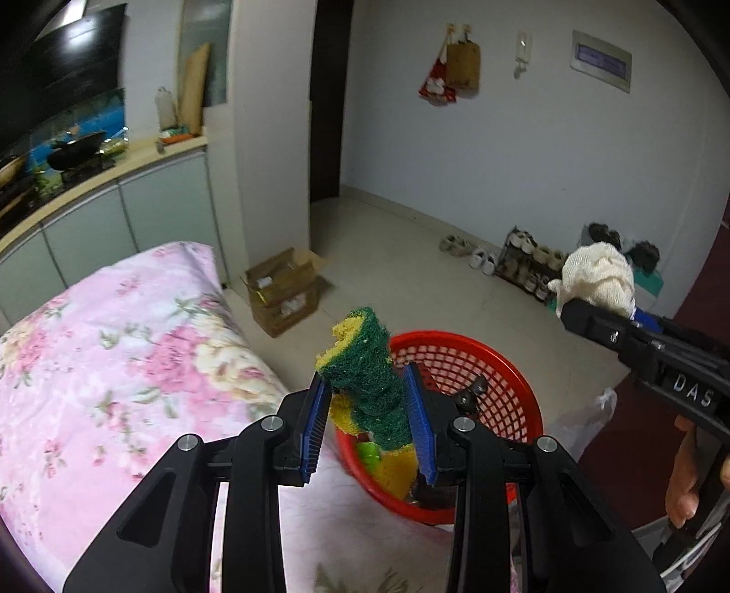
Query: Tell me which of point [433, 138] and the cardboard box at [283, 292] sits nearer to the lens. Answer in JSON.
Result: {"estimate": "cardboard box at [283, 292]"}
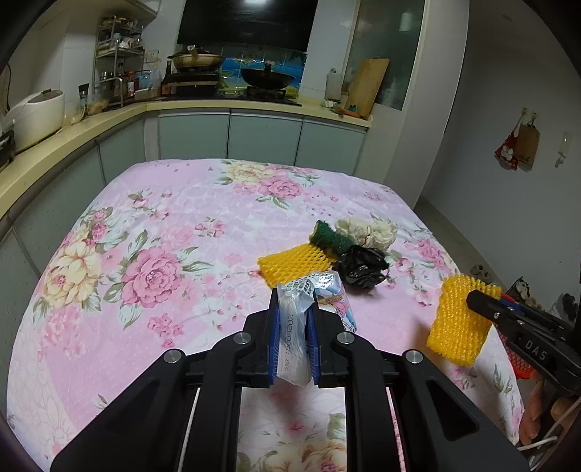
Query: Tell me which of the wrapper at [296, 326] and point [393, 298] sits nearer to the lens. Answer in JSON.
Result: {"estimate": "wrapper at [296, 326]"}
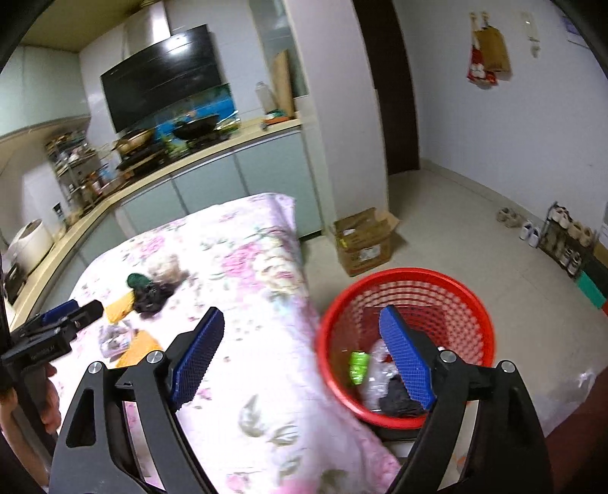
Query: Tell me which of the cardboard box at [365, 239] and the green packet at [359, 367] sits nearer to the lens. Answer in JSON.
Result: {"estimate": "green packet"}
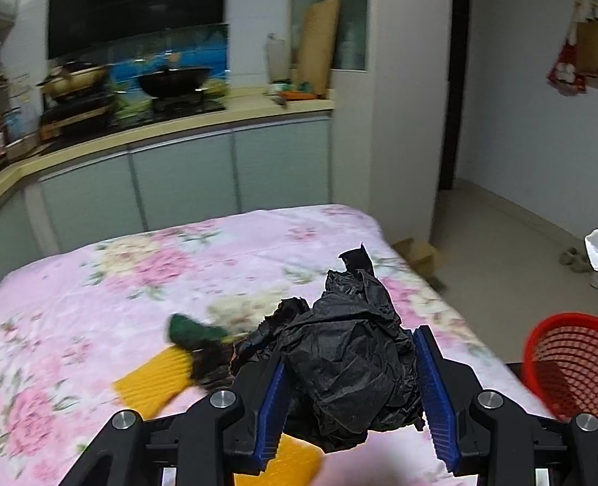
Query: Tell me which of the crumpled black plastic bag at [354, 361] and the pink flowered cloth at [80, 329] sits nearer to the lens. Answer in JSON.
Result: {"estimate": "crumpled black plastic bag"}
